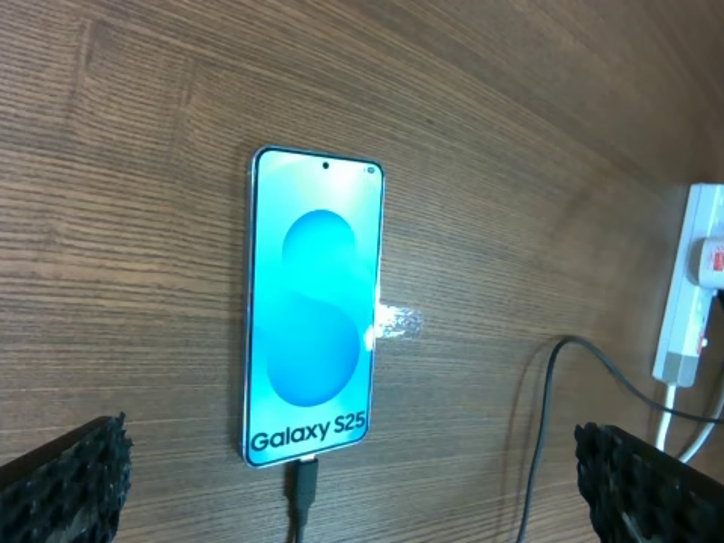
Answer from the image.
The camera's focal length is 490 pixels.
(1) Whats the length of the phone
A) 0.144 m
B) 0.252 m
Solution: A)
(2) Compute the depth of the phone in camera coordinates.
A) 0.331 m
B) 0.224 m
Solution: B)
